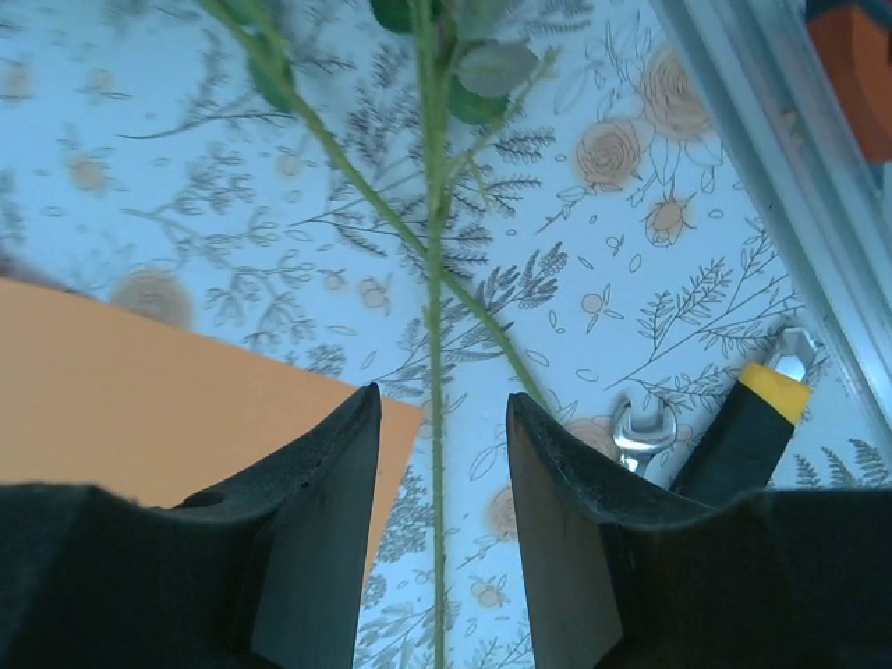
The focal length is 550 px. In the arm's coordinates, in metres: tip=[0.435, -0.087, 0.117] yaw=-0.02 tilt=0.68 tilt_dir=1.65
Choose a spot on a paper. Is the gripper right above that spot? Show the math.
Paper: pixel (119, 400)
Going straight down, the gripper lands at: (463, 329)
Error right in the image ≈ -0.170 m
Error up in the image ≈ -0.038 m
Image right, in the arm's axes = (cos(yaw), sin(yaw)) = (cos(-0.02), sin(-0.02)) = (1.000, -0.020)
Image up, in the arm's axes = (-sin(yaw), cos(yaw)) = (0.020, 1.000)
Move = error right * image right + error up * image up = -0.170 * (1.000, -0.020) + (-0.038) * (0.020, 1.000) = (-0.171, -0.035) m
Target = tip + move = (0.435, -0.087) + (-0.171, -0.035) = (0.264, -0.122) m
Distance to move = sqrt((-0.171)^2 + (-0.035)^2) = 0.175 m
Lined up (within 0.02 m)? 0.175 >= 0.02, so no
